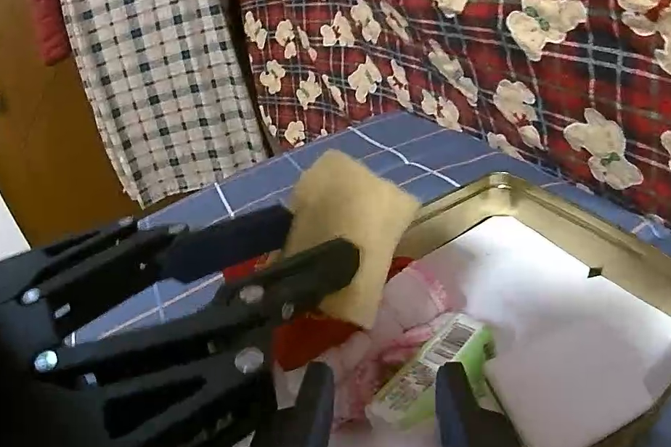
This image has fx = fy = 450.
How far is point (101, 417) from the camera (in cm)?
7.8
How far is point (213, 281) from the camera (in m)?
0.359
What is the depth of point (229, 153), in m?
0.979
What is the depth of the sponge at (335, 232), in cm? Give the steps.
Physical size ≈ 4.2 cm
Edges: (293, 217), (393, 255)
Size in the image = √((393 − 293)² + (255 − 217)²) = 107 px
Distance from the camera = focal length × physical size / size in the image = 450 × 4.2 / 107 = 17.7 cm
